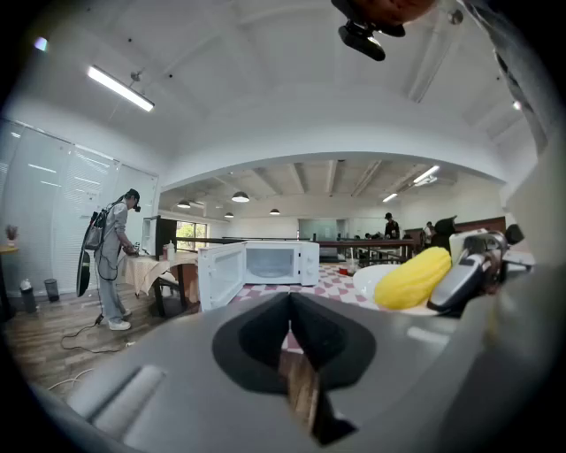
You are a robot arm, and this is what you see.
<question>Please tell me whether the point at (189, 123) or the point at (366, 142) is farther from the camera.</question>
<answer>the point at (189, 123)</answer>
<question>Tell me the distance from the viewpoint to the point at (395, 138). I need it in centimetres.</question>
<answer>134 centimeters</answer>
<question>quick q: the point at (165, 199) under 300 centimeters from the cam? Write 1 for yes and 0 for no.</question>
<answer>0</answer>
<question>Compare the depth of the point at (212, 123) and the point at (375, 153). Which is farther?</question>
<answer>the point at (212, 123)</answer>
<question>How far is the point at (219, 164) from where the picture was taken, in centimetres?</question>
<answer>198 centimeters</answer>
